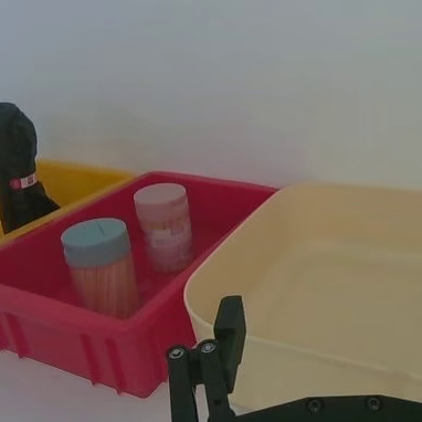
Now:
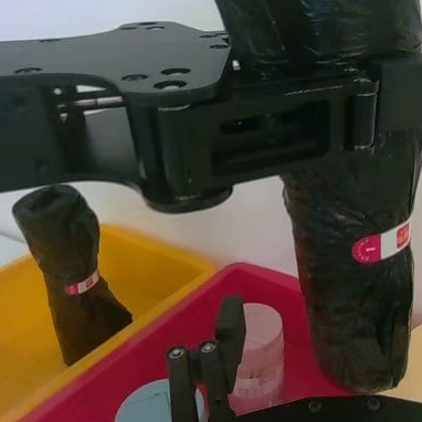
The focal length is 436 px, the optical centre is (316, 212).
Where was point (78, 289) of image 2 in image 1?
[21, 184]
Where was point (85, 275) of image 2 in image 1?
[26, 173]
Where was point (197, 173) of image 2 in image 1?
moved
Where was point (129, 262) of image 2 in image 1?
[61, 185]
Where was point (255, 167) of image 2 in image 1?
moved
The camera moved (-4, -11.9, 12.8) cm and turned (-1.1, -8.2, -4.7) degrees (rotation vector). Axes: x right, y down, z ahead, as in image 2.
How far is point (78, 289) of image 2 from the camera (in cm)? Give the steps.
In image 1: (21, 184)
Lens distortion: small
With the camera's turn undone = (21, 184) rotated by (1.1, 8.2, 4.7) degrees = (107, 158)
Disparity in y = 158 − 289 = -131 px
Pixels from centre = 158 − 212 = -54 px
Depth = (focal length × move down − pixels from centre × move ahead) / disparity = (436 × (-11.9) − (-54) × 12.8) / (-131) = (-5188.4 − (-691.2)) / (-131) = -4497.2 / (-131) = 34.3 cm
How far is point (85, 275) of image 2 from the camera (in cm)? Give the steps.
In image 1: (26, 173)
Lens distortion: small
With the camera's turn undone = (26, 173) rotated by (1.1, 8.2, 4.7) degrees = (112, 148)
Disparity in y = 148 − 275 = -127 px
Pixels from centre = 148 − 212 = -64 px
Depth = (focal length × move down − pixels from centre × move ahead) / disparity = (436 × (-11.9) − (-64) × 12.8) / (-127) = (-5188.4 − (-819.2)) / (-127) = -4369.2 / (-127) = 34.4 cm
